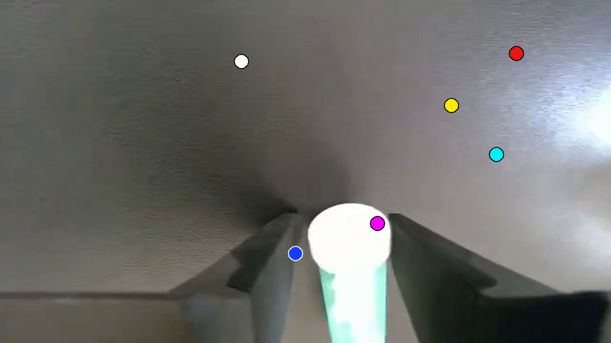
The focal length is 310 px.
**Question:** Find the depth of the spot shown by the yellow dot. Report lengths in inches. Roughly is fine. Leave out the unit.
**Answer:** 4

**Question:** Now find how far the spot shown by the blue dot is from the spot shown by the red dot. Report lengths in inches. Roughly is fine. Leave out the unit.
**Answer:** 4

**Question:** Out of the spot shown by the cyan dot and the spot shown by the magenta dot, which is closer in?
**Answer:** spot shown by the magenta dot

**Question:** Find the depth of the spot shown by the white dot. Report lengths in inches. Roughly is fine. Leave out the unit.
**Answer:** 3

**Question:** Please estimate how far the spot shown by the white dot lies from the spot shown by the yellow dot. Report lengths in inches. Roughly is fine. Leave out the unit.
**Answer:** 3

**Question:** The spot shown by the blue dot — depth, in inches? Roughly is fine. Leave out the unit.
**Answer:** 4

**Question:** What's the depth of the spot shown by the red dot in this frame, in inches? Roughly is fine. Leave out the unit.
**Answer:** 4

